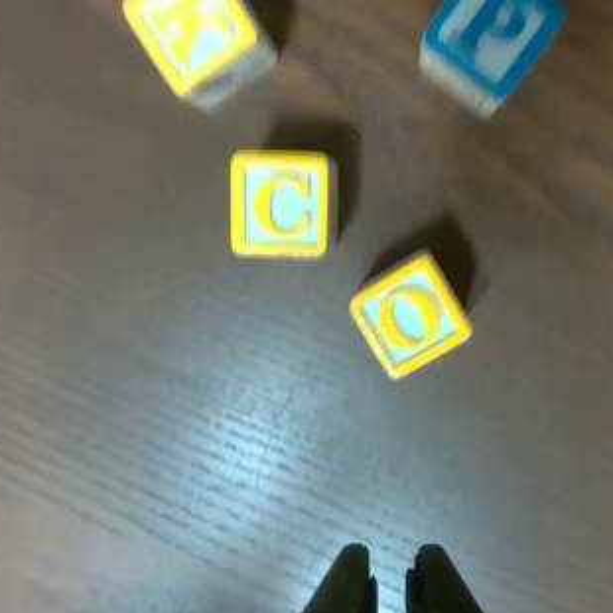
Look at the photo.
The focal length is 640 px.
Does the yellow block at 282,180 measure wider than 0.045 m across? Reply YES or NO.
NO
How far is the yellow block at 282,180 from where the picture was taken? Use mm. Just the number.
192
